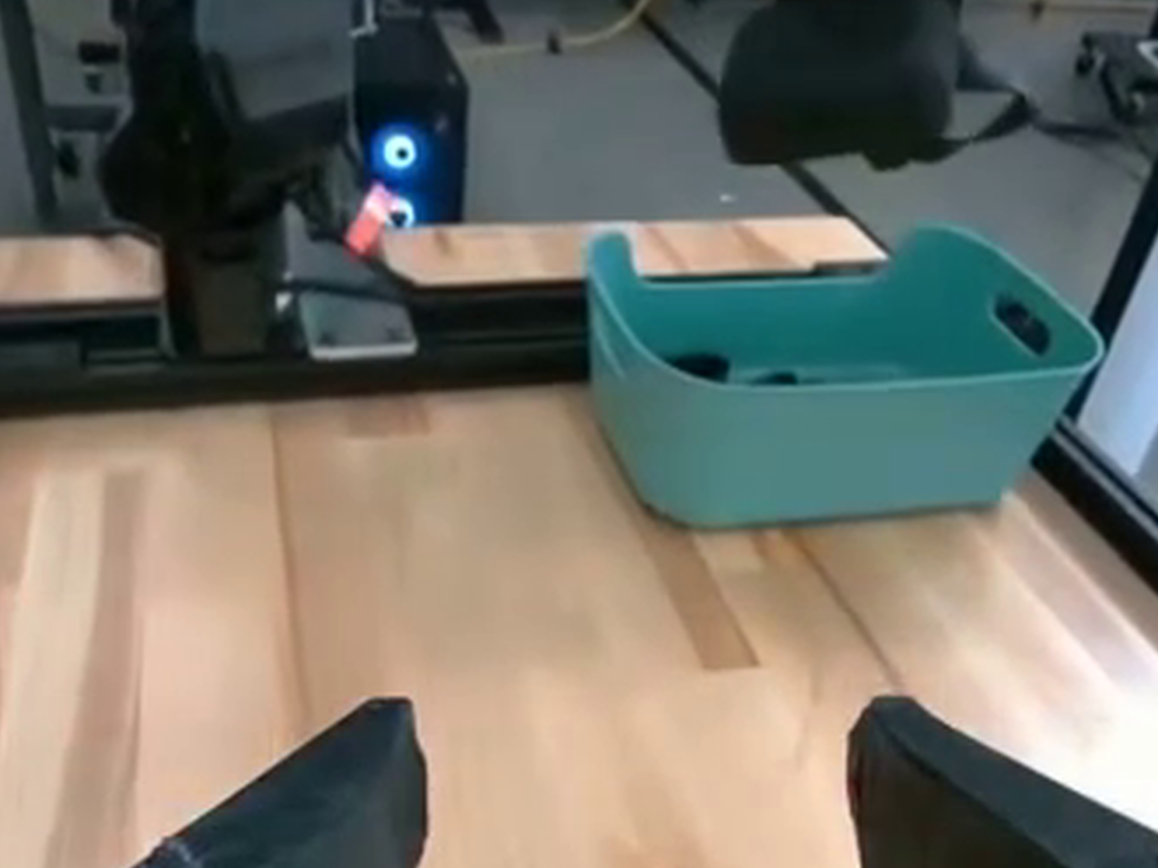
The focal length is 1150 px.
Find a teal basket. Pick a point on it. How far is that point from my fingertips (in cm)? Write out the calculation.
Where the fingertips would meet: pixel (656, 755), depth ~ 10.9 cm
Teal basket: pixel (869, 393), depth ~ 43.4 cm
Ahead = object depth - fingertip depth = 43.4 - 10.9 = 32.5 cm
Right of the fingertips ~ 11.2 cm
Down from the fingertips ~ -8.2 cm
Distance = sqrt(ahead**2 + right**2 + down**2) = sqrt(32.5**2 + 11.2**2 + (-8.2)**2) = 35.3 cm
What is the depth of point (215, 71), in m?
0.420
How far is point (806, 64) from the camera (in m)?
0.302
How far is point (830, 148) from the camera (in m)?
0.310
